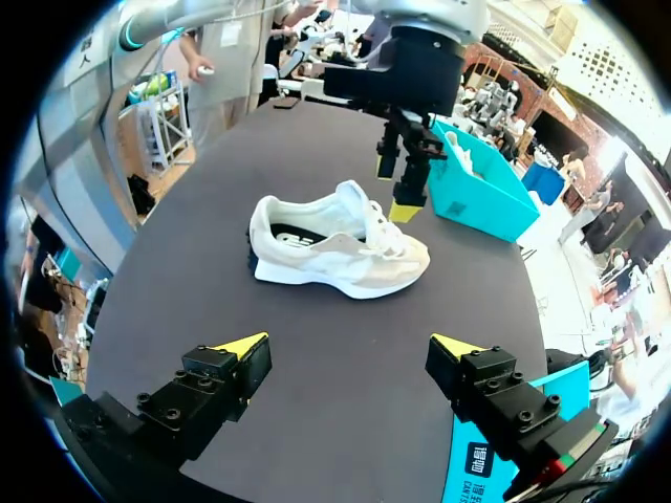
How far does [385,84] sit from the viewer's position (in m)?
0.13

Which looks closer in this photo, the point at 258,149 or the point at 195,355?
the point at 195,355

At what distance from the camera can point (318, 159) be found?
1.736ft

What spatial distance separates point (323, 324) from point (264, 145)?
506 millimetres

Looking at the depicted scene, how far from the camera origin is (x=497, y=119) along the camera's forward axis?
2978mm

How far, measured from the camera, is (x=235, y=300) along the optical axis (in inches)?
11.59

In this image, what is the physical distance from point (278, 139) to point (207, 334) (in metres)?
0.54

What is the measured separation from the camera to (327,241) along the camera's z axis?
0.842 feet

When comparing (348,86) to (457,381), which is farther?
(348,86)

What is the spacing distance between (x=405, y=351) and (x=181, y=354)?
1.104ft

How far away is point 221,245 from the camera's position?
1.103ft

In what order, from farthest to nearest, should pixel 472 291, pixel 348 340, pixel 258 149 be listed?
pixel 258 149 > pixel 472 291 > pixel 348 340

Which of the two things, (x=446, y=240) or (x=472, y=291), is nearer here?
(x=472, y=291)

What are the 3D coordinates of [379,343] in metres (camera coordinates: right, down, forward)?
(0.043, 0.127, 0.310)

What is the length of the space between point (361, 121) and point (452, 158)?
18.25 inches

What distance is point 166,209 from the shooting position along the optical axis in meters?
0.34

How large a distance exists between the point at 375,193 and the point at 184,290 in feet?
1.46

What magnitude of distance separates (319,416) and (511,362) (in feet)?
0.86

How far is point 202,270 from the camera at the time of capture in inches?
11.94

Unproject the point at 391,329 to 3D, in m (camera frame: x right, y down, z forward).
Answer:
(0.065, 0.111, 0.327)

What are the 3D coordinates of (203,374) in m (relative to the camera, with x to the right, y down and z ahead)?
(-0.055, 0.044, 0.062)

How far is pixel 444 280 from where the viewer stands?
1.327 ft

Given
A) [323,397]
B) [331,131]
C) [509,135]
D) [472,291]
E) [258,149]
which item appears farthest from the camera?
[509,135]
